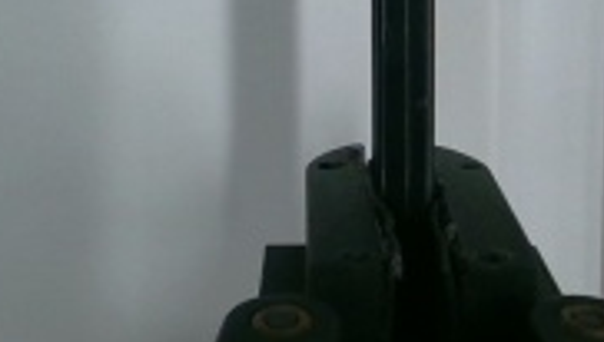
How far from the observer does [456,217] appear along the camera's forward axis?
0.087m

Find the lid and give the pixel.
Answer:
(81,104)

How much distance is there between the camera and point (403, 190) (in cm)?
9.3

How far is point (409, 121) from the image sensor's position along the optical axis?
92mm

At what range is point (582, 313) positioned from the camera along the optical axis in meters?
0.073

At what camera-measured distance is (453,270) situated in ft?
0.260
